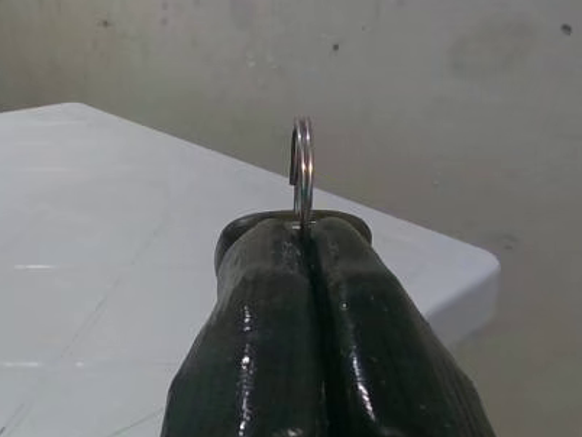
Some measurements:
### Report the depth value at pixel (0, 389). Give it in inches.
The distance between the lens and pixel (0, 389) is 11.8in.

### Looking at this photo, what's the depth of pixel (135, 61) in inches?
The camera sees pixel (135, 61) at a depth of 38.7in.

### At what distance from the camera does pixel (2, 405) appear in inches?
Pixel (2, 405) appears at a camera distance of 11.4in.

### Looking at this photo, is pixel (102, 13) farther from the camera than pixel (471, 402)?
Yes

